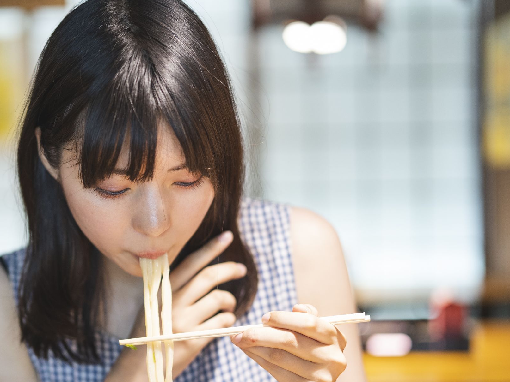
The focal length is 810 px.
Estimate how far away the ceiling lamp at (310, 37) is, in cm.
352.3
